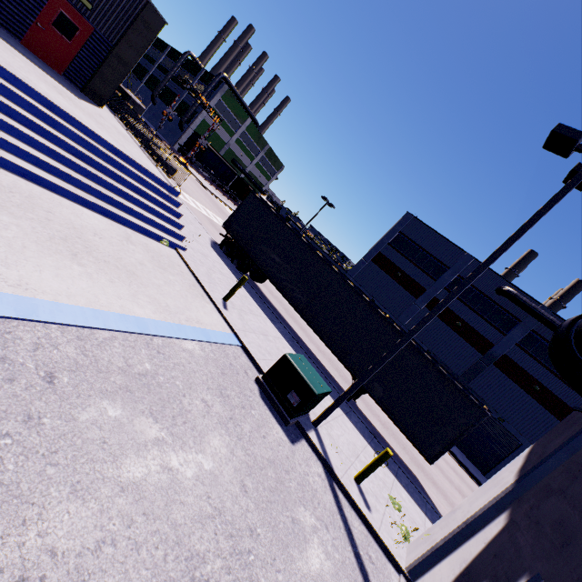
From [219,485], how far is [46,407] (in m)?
2.62

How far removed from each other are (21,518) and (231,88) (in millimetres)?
66171

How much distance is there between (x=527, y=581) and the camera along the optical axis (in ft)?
13.0

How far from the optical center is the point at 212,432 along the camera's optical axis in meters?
5.23

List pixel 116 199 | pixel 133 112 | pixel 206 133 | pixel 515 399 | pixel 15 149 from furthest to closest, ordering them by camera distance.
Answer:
1. pixel 206 133
2. pixel 515 399
3. pixel 133 112
4. pixel 116 199
5. pixel 15 149

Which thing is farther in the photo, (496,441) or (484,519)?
(496,441)

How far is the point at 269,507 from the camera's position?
192 inches

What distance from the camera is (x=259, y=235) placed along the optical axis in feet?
52.5

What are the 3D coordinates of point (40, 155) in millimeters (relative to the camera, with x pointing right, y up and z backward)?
(-6454, 3479, -7496)

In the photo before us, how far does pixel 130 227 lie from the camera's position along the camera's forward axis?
377 inches

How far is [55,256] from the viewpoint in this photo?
5.68 metres

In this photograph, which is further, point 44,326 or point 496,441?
point 496,441

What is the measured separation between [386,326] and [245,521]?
30.6 ft

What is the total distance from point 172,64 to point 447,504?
82336 millimetres

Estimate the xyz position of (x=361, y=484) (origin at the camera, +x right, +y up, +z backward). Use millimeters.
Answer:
(1840, -5045, -7598)

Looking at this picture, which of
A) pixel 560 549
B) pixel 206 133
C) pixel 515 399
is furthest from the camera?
pixel 206 133

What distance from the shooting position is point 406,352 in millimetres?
11602

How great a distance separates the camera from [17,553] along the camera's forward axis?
245 cm

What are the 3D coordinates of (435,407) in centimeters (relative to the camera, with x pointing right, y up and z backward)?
(534, -433, -1077)

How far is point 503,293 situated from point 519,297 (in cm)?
131

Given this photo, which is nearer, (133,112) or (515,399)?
(133,112)

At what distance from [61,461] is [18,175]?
7.15m

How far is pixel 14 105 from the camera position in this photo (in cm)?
736
